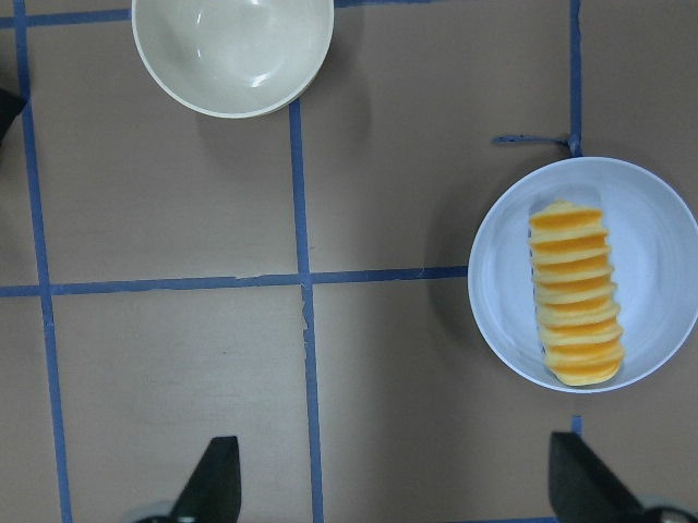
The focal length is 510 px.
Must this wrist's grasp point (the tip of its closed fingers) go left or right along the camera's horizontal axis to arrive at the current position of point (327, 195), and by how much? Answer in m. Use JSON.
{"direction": "left", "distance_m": 0.034}

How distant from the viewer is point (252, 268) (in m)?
0.460

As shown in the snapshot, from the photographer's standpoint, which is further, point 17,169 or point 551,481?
point 17,169

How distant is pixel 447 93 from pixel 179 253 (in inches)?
10.98

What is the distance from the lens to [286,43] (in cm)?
43.4

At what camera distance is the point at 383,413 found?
46.8 cm

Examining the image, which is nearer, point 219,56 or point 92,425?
point 219,56

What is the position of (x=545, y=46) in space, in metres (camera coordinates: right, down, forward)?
(0.168, -0.188, 0.437)

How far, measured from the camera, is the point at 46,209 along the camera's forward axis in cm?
46.0

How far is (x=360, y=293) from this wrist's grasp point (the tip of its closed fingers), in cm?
30.1

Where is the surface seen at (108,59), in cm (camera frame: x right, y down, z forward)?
(-21.6, -18.1, 44.7)

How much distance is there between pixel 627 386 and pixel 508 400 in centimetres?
10.9

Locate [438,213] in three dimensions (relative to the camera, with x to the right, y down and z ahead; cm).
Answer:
(7.8, -4.5, 45.2)

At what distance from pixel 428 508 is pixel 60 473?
351 mm

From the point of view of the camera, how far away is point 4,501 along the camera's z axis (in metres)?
0.485

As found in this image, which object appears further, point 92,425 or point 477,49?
point 92,425

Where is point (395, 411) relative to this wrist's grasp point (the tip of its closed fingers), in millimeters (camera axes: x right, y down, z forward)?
(28, 79, 308)

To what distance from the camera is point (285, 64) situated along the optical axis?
0.433 meters

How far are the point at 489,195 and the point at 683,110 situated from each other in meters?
0.183

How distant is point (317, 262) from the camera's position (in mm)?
458

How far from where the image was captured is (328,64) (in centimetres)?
44.3

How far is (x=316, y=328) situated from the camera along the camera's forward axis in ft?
1.520

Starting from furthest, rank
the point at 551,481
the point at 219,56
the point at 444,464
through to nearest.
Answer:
the point at 444,464, the point at 219,56, the point at 551,481

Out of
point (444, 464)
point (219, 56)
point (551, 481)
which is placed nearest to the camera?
point (551, 481)

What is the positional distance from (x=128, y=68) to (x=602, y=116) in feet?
1.377

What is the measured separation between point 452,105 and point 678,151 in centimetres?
20.4

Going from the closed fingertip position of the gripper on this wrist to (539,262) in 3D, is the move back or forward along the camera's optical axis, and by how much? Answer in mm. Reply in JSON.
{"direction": "forward", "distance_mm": 261}
